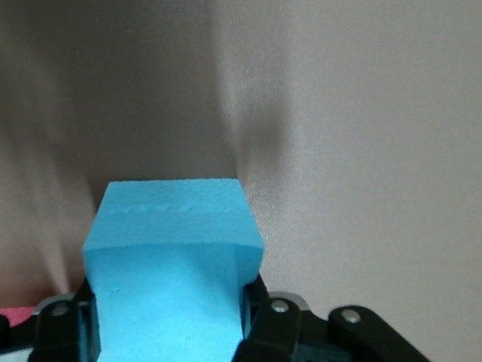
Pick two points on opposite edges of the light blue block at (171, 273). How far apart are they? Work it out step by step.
Actual span ≈ 5.4 cm
Endpoints: (87, 273), (257, 273)
Span in pixels = 257 − 87 = 170 px
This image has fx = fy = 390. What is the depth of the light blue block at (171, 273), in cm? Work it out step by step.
Depth = focal length × actual span / span in pixels = 390 × 5.4 / 170 = 12.4 cm
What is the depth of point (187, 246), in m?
0.119
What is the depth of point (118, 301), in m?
0.123
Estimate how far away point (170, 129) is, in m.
0.170
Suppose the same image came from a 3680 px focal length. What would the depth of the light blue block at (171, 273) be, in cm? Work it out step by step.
Depth = focal length × actual span / span in pixels = 3680 × 5.4 / 170 = 116.9 cm
